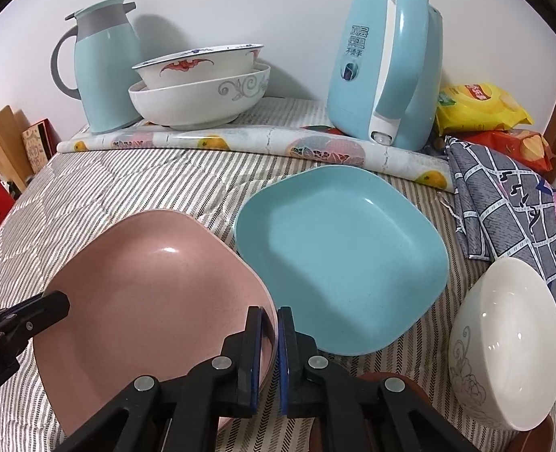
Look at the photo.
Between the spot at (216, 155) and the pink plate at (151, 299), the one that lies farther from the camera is the spot at (216, 155).
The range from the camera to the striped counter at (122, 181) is twenty-five centimetres.
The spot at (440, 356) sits fourteen centimetres from the camera.
